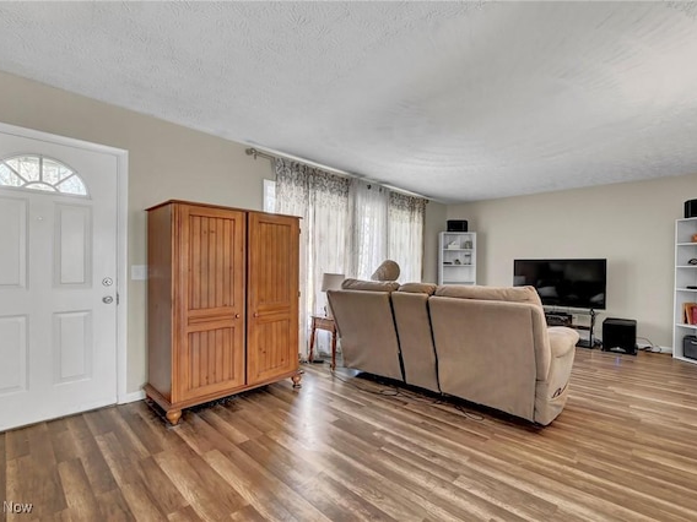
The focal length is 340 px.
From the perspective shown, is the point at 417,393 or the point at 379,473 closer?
the point at 379,473

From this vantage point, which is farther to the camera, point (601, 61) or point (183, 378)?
point (183, 378)

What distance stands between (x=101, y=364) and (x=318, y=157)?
2.91 m

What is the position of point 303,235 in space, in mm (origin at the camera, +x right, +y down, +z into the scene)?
(-543, -311, 4141)

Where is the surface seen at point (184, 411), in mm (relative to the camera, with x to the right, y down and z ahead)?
(-1299, 1195, 2713)

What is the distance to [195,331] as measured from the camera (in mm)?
2601

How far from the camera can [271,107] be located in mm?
2746

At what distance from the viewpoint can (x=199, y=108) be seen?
2.81m

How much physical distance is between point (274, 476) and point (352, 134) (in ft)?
9.28

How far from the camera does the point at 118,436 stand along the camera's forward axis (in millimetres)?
2317

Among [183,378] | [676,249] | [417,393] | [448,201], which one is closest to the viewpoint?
[183,378]

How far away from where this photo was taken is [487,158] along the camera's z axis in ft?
12.8

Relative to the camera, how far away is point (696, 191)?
174 inches

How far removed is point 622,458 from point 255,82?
11.2ft

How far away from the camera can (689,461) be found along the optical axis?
1973 mm

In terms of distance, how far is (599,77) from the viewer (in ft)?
7.18

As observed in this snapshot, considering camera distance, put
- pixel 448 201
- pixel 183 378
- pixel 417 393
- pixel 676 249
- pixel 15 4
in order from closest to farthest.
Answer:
pixel 15 4 < pixel 183 378 < pixel 417 393 < pixel 676 249 < pixel 448 201

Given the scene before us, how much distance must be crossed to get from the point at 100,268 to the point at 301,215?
6.76 feet

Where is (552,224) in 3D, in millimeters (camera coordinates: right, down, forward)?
(3482, -618, 5626)

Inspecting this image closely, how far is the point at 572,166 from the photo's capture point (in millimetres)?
4132

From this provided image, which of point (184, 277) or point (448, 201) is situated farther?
point (448, 201)

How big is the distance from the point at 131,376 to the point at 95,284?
2.73 feet

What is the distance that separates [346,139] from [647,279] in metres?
4.83
